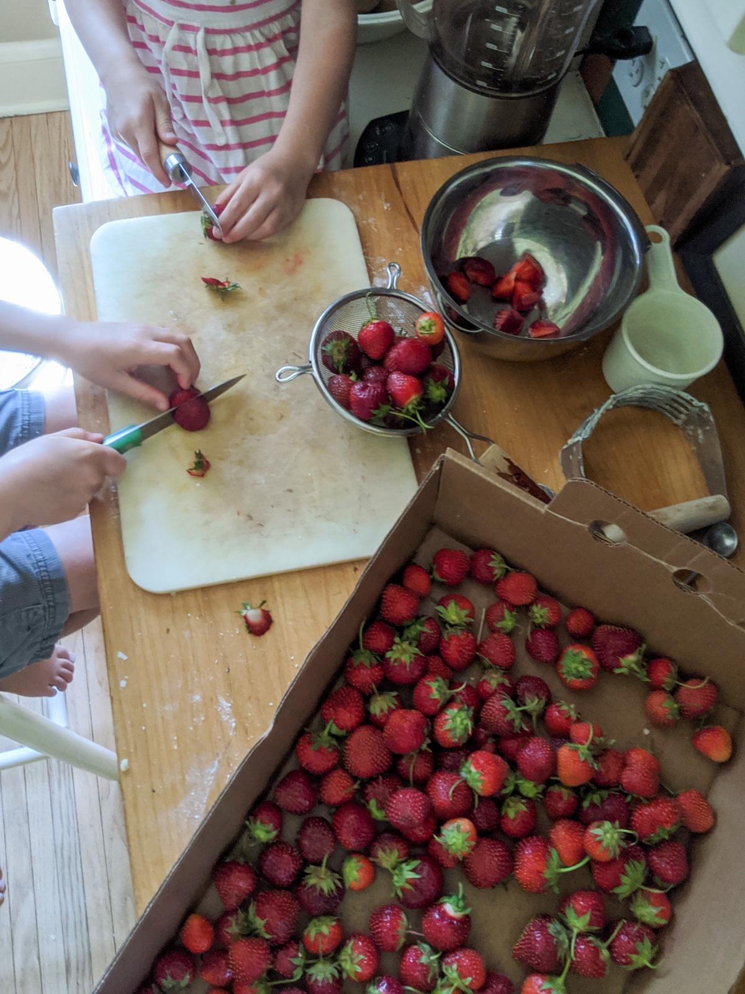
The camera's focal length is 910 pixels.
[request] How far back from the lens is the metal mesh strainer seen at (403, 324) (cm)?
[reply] Approximately 92.5 centimetres
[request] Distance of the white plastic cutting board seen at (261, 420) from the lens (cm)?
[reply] Approximately 88.0 centimetres
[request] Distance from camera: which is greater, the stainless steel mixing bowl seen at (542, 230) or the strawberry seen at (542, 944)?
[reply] The stainless steel mixing bowl
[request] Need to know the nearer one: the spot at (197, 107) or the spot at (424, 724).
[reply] The spot at (424, 724)
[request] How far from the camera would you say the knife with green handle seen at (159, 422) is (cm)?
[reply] Approximately 85.4 centimetres
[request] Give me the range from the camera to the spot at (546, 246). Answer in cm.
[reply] Approximately 95.8 centimetres
